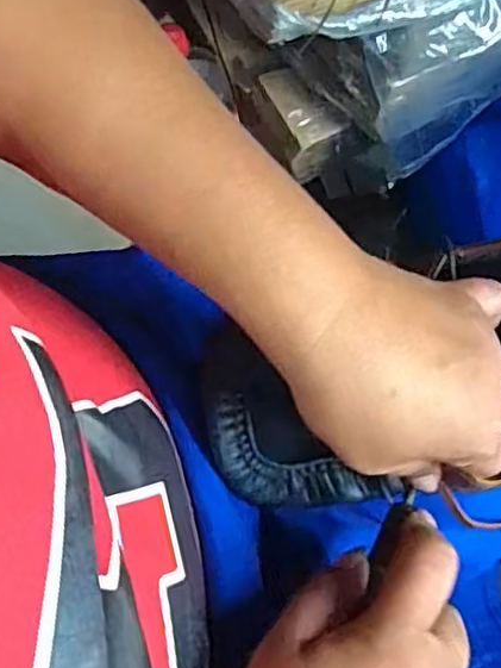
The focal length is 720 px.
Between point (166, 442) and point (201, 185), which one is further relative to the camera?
point (166, 442)

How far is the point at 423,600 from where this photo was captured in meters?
0.276

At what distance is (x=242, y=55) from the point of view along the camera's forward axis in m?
0.649

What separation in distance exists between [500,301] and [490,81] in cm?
36.2

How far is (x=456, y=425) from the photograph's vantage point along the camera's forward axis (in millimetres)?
268

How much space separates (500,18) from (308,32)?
0.473 ft

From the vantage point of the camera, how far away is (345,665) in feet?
0.868

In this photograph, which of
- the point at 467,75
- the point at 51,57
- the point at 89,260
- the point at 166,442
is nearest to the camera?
the point at 51,57

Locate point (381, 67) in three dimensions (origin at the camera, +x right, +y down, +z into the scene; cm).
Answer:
(10.4, -21.2, 54.1)

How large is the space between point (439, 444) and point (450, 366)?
29 mm

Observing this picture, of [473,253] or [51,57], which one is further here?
[473,253]

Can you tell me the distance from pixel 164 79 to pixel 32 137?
0.159 ft

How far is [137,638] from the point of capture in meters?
0.251

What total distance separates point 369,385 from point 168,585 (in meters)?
0.107

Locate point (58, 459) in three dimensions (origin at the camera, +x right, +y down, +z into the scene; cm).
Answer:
(-4.9, 3.1, 20.0)

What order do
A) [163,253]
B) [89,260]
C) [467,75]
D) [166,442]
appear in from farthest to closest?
[467,75] > [89,260] > [166,442] > [163,253]

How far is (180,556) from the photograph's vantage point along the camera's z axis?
0.979ft

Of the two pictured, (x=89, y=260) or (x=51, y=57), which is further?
(x=89, y=260)

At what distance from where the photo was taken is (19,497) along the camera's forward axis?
0.188m

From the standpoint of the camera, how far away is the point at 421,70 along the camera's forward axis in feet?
1.766

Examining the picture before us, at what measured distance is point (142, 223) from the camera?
9.84 inches

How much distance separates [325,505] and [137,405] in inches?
4.42

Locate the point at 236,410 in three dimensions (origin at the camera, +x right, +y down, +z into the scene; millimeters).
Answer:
(-6, 32, 331)
